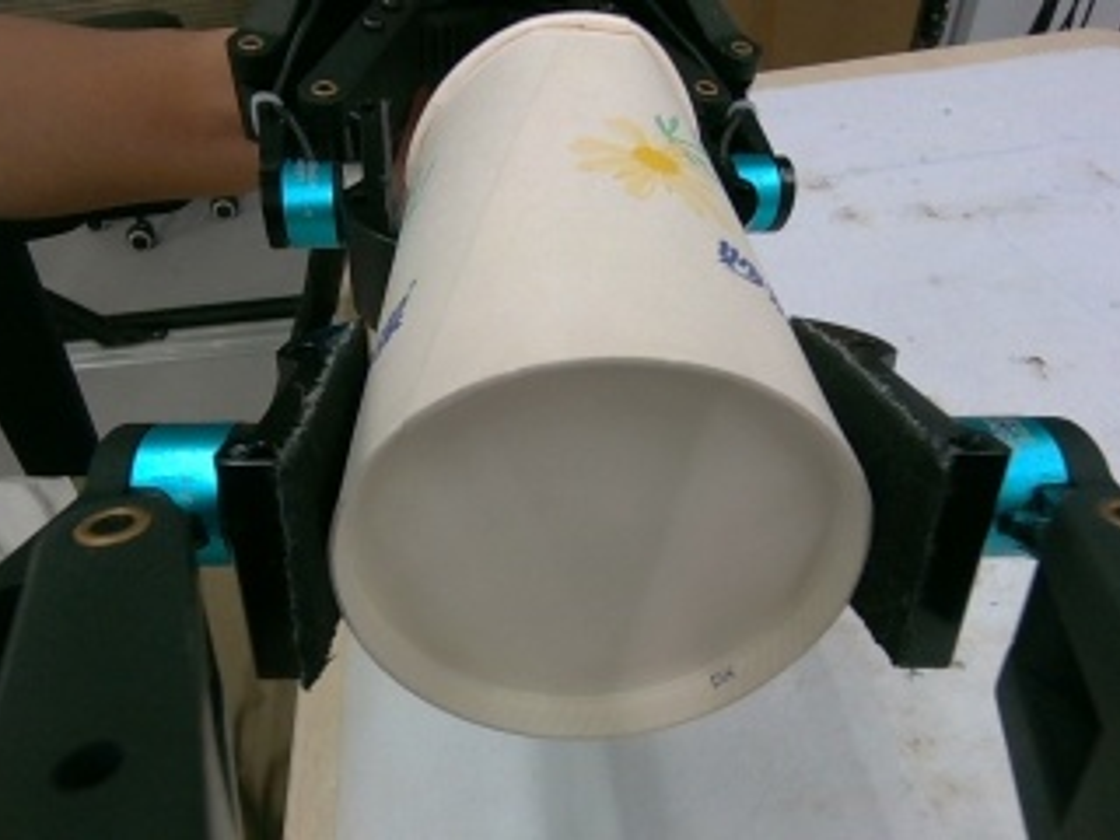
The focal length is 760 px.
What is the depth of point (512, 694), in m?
0.090
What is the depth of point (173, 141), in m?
0.307
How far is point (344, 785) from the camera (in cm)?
19.4
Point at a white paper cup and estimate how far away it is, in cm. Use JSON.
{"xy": [603, 526], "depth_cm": 7.9}
